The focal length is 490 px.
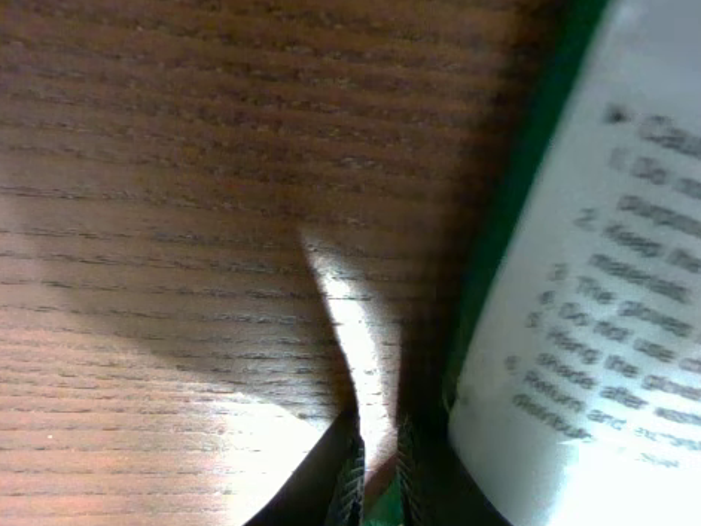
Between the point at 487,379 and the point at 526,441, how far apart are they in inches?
0.40

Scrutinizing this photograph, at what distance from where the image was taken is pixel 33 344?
0.075 metres

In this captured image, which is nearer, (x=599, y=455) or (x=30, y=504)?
(x=599, y=455)

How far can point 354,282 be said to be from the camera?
75 mm

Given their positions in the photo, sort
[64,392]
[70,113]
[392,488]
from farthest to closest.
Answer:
1. [392,488]
2. [64,392]
3. [70,113]

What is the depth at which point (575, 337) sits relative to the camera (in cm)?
6.0

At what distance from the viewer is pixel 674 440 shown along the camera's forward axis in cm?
6.3

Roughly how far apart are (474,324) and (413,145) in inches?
1.10

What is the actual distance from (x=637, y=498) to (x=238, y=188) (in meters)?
0.071

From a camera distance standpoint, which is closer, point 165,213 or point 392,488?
point 165,213

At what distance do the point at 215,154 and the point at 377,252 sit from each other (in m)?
0.027

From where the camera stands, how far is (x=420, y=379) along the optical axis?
0.089 m

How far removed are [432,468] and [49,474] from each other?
0.074m

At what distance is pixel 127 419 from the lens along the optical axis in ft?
0.283

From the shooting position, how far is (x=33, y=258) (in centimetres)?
6.7

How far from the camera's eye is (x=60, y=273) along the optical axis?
0.069 metres

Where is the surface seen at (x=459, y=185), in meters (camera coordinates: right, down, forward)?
(0.015, -0.011, 0.067)

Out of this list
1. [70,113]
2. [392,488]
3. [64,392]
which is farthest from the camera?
[392,488]

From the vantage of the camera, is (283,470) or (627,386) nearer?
(627,386)

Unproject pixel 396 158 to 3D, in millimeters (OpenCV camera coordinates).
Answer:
(6, -14, 64)

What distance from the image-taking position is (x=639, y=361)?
0.059 meters

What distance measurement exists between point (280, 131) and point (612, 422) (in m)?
0.058

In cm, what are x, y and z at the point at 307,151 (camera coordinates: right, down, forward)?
(-0.5, -1.4, 6.2)
